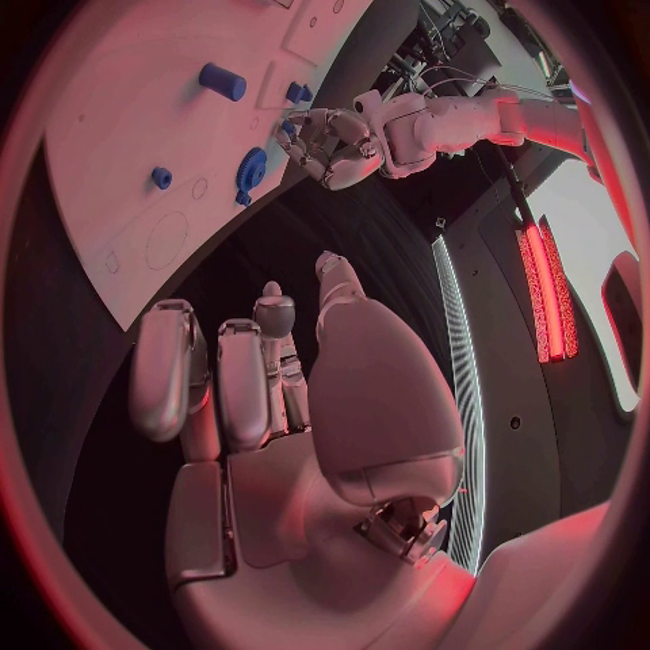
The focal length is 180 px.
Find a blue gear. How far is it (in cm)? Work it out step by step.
Location: (251, 169)
Edges: (236, 200), (262, 149)
Span in the image = √((262 - 236)² + (200 - 149)²) = 57 px
Real span ≈ 7.4 cm
Distance from the camera = focal length × real span / span in the image = 180 × 7.4 / 57 = 23.4 cm
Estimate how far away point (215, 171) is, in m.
0.171
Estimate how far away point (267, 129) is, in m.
0.204
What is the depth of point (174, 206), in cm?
14.1
